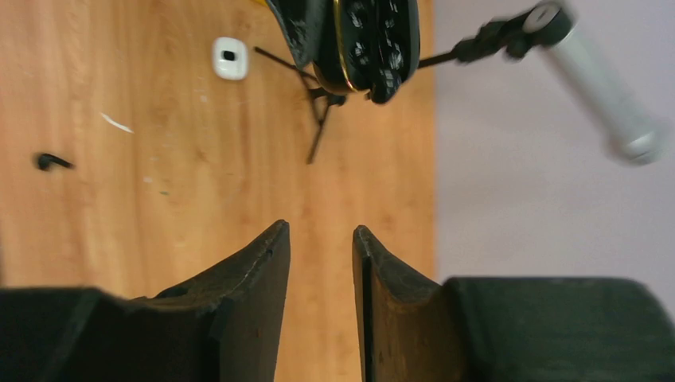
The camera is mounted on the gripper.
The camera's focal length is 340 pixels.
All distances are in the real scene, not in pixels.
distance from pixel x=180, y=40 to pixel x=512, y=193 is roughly 59.5 cm
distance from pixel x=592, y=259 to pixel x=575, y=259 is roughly 2.5 cm
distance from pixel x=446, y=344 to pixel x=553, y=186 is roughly 64.9 cm
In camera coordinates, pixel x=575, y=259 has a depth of 55.6 cm.
